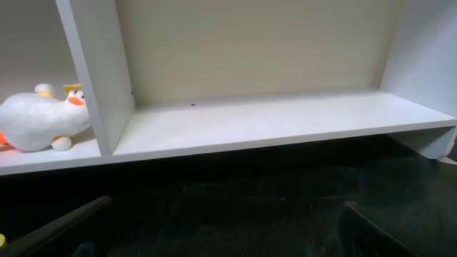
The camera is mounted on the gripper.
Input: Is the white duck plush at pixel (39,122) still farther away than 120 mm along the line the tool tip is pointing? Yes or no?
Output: yes
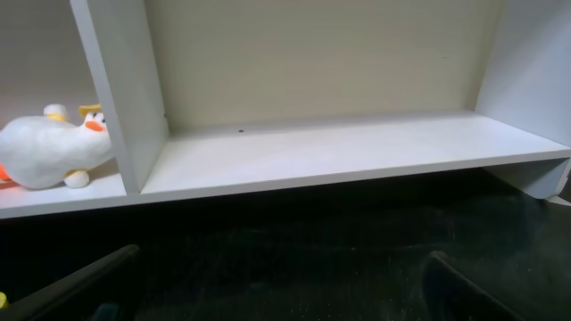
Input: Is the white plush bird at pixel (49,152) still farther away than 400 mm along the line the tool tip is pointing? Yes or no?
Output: no
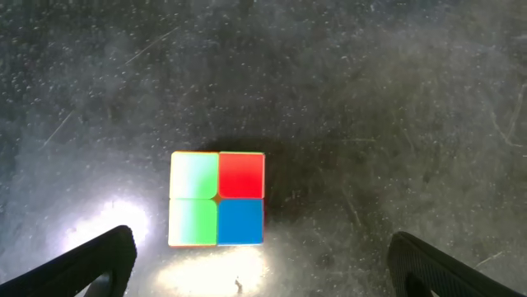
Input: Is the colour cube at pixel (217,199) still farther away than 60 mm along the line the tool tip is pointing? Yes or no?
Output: no
